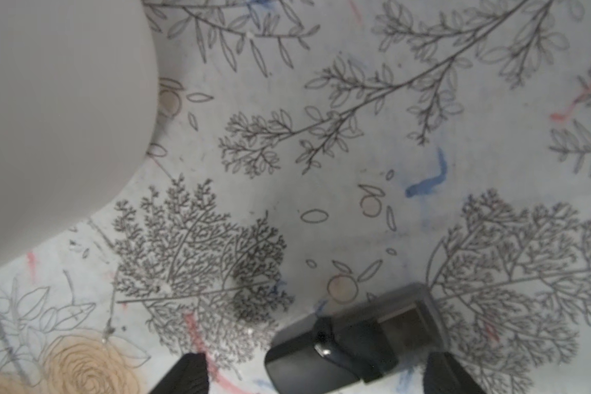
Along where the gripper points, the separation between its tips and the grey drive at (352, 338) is 0.6 centimeters.
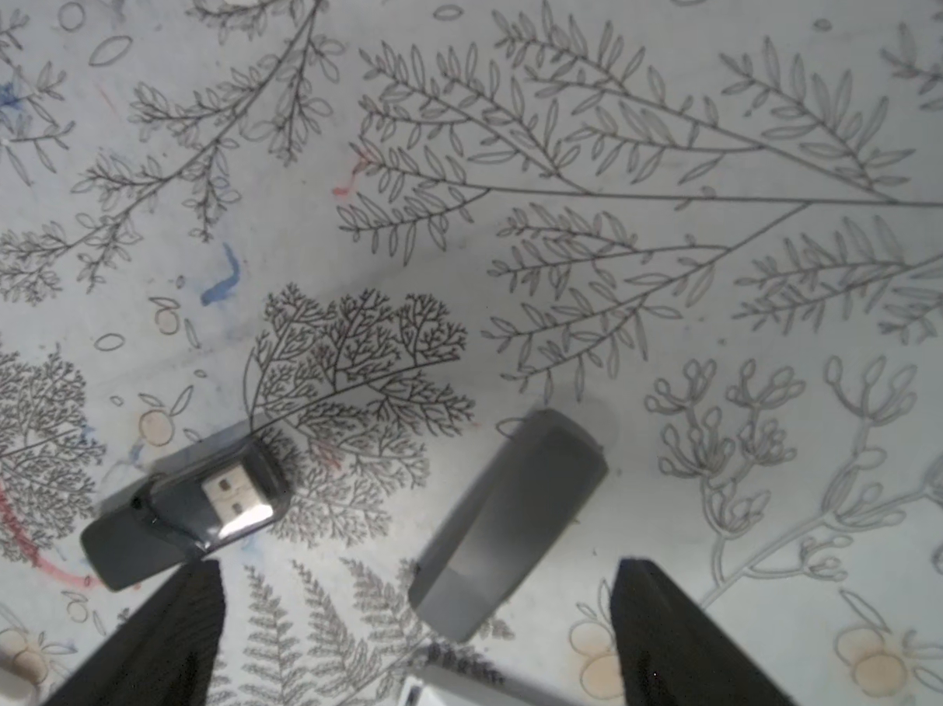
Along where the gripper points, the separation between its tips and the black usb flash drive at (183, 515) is 2.4 centimeters.
